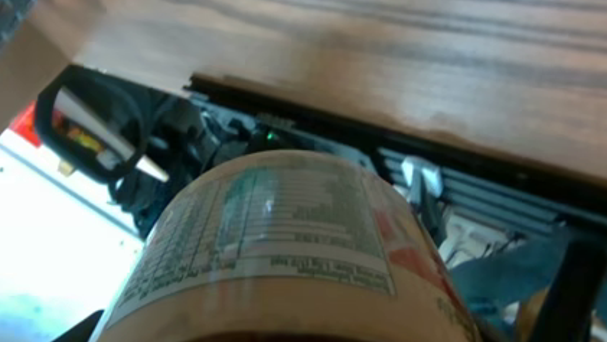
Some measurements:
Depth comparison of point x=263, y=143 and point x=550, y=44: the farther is point x=263, y=143.
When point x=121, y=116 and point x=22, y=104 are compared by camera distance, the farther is point x=121, y=116.
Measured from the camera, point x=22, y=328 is 269.3 cm away.
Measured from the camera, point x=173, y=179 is 240.2 cm away.
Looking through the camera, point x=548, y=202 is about 29.5 cm away.
